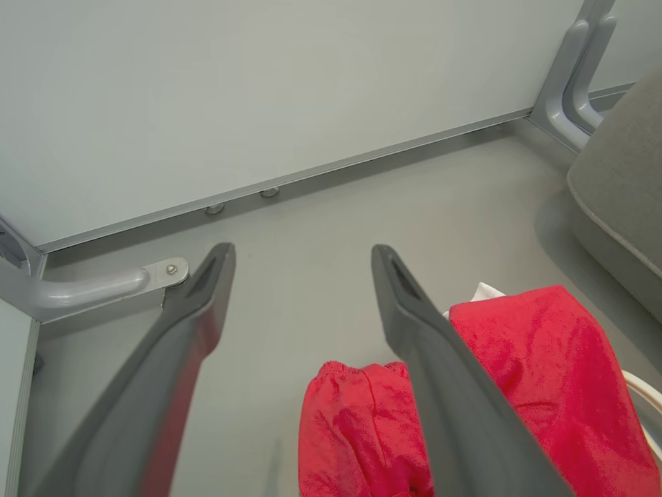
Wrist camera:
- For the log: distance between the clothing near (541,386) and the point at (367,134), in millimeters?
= 439
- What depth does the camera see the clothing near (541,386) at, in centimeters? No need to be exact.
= 29
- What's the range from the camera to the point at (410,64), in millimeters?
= 513
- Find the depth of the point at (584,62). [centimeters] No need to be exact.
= 65
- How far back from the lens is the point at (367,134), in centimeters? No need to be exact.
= 58
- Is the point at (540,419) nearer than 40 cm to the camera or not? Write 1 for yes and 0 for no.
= 1
